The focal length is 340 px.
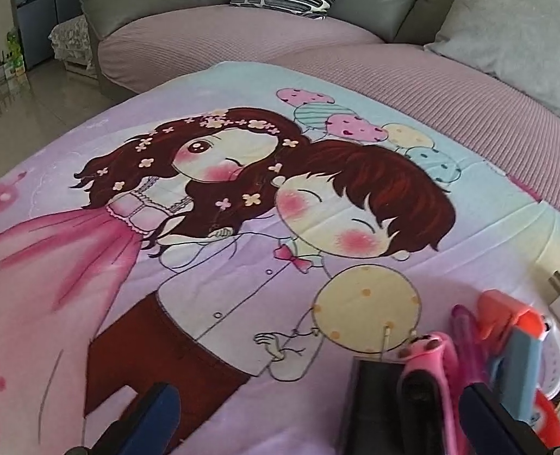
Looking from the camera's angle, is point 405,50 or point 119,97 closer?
point 405,50

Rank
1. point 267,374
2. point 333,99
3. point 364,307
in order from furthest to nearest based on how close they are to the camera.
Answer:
point 333,99 > point 364,307 > point 267,374

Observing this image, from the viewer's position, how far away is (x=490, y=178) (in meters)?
0.30

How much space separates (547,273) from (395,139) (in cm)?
19.6

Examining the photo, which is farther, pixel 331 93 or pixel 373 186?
pixel 331 93

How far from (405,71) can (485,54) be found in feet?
0.86

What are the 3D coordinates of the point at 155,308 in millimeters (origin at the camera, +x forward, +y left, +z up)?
(184, 75, -45)

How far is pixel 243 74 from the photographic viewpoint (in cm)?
43.1

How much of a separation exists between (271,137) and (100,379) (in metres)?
0.24

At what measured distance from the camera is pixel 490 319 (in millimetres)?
161

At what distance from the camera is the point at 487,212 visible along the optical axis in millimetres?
256

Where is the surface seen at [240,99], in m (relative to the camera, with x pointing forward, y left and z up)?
(0.359, 0.047, 0.147)

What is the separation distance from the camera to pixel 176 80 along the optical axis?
42.1 cm

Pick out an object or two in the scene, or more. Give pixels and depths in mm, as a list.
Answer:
- pink case (427, 416): 98 mm
- black box (367, 416): 118 mm

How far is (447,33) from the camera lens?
628 millimetres

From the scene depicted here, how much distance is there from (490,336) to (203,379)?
160mm

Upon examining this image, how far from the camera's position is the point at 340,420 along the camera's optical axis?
0.14 m

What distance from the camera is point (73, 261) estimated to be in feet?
0.67
